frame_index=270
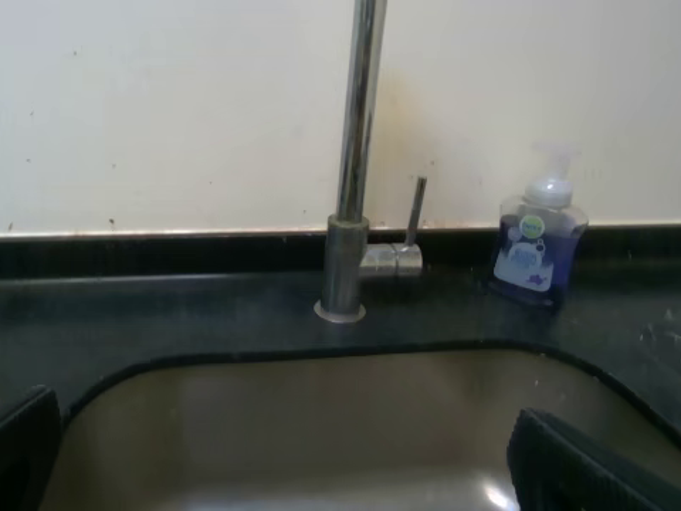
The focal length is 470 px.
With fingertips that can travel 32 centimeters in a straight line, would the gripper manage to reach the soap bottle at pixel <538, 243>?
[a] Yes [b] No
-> b
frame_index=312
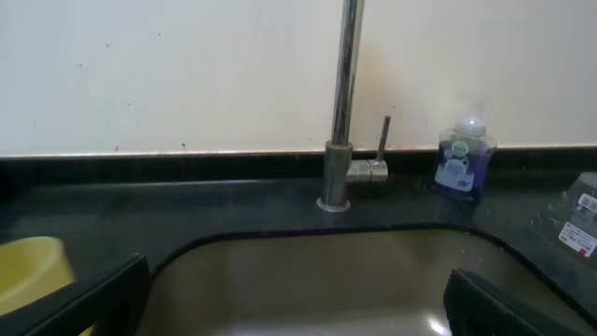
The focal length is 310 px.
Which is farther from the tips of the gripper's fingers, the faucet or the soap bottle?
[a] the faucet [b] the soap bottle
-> b
